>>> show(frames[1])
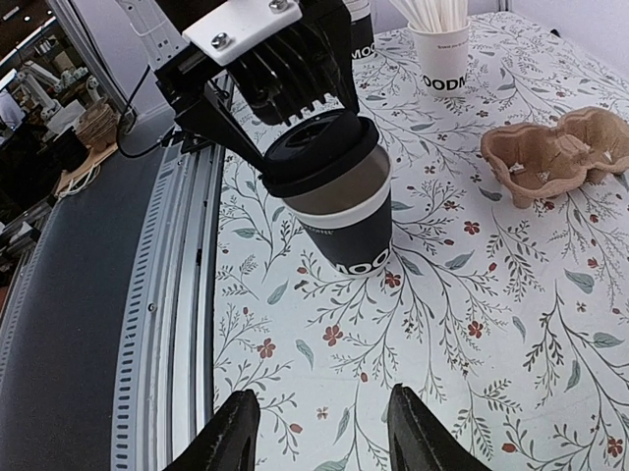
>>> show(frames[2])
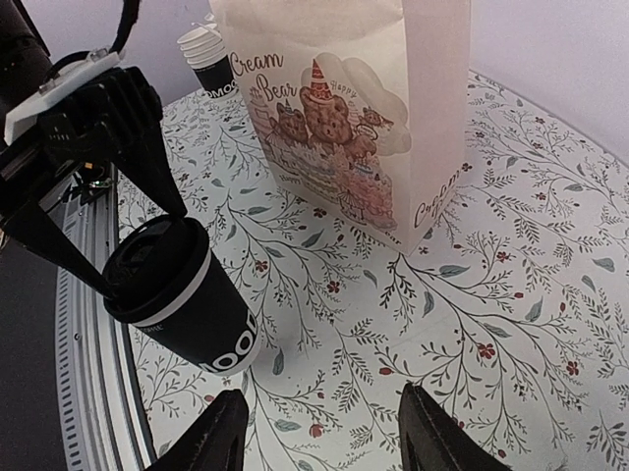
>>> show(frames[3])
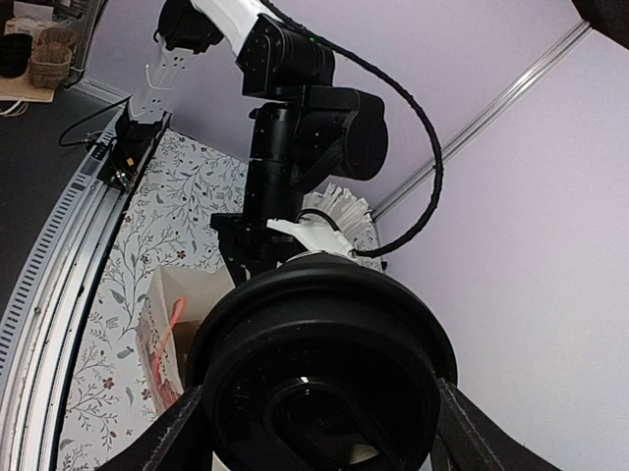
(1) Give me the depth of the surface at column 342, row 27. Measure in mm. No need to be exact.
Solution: Approximately 675 mm.
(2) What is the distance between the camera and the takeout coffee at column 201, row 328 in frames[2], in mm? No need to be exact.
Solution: Approximately 206 mm.
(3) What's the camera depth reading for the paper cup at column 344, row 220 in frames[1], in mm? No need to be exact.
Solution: Approximately 229 mm.
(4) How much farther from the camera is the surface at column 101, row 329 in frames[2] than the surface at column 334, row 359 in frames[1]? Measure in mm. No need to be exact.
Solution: 87 mm.
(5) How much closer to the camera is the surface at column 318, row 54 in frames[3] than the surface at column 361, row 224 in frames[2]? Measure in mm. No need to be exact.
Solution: 82 mm.
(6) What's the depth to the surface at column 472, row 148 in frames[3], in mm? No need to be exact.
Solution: Approximately 877 mm.
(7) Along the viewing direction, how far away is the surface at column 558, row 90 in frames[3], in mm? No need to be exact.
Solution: Approximately 659 mm.
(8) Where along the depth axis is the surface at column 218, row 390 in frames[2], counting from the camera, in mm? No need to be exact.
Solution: Approximately 289 mm.
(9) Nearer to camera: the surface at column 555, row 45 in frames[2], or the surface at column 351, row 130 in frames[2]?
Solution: The surface at column 351, row 130 in frames[2].
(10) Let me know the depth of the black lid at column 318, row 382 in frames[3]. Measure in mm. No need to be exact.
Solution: Approximately 81 mm.
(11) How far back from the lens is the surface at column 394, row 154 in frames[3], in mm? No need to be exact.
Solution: Approximately 968 mm.
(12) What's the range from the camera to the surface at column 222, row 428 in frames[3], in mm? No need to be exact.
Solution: Approximately 82 mm.
